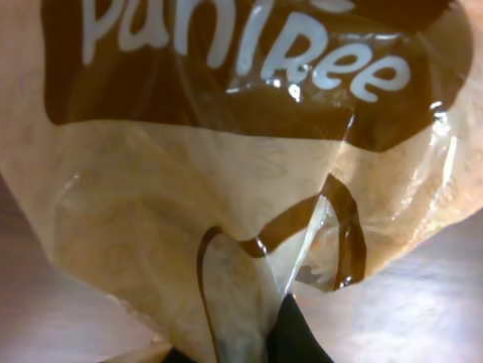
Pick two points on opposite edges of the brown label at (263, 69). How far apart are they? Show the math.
True size: about 26.8 cm
Edge pixels: (46, 52), (440, 84)
Size in pixels = sqrt((440 - 46)^2 + (84 - 52)^2) = 395 px
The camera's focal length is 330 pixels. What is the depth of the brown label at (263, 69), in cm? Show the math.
Depth = focal length * true size / size in pixels = 330 * 26.8 / 395 = 22.4 cm
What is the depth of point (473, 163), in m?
0.250
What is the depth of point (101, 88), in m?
0.210
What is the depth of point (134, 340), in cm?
26.1
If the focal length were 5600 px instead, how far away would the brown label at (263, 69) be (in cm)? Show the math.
Depth = focal length * true size / size in pixels = 5600 * 26.8 / 395 = 379.9 cm
